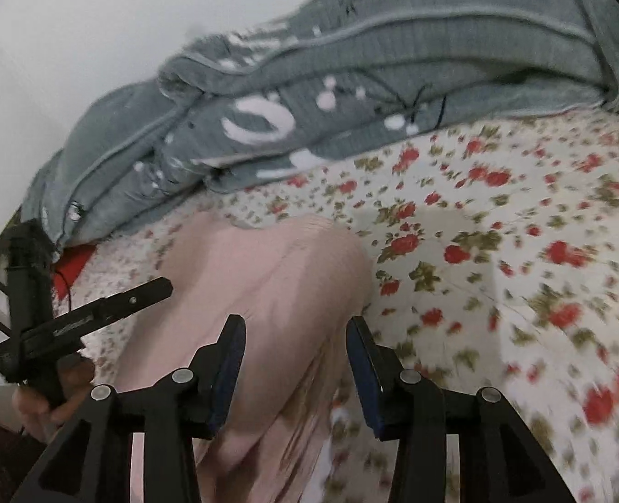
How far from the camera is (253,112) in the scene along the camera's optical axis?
0.317m

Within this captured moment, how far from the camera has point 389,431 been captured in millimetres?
65

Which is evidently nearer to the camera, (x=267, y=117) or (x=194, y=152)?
(x=267, y=117)

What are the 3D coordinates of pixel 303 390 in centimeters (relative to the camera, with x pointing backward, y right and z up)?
(-14.9, -0.3, -8.0)

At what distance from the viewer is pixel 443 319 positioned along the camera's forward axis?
0.510 feet

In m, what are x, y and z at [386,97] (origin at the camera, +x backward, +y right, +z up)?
(-0.264, 0.085, 0.165)

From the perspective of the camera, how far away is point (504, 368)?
0.377 feet

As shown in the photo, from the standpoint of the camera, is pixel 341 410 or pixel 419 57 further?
pixel 419 57

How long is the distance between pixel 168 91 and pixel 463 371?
53.5 centimetres

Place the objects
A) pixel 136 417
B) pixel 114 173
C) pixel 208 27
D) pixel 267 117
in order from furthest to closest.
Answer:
1. pixel 208 27
2. pixel 114 173
3. pixel 267 117
4. pixel 136 417

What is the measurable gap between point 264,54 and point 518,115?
0.334 metres

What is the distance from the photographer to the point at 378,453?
0.120 m

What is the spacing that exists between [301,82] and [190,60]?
0.198m

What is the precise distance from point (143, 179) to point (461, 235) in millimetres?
493

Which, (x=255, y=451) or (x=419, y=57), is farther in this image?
(x=419, y=57)

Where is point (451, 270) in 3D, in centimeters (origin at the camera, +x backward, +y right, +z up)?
(-17.4, 9.6, -1.2)

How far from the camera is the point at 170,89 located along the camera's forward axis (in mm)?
377

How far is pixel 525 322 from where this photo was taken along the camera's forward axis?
0.123 m

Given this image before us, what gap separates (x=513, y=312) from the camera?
131mm

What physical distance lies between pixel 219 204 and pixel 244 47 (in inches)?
11.57

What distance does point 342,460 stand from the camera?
0.125 metres

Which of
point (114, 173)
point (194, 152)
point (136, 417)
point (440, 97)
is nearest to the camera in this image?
point (136, 417)

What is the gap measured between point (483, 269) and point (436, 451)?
145 millimetres
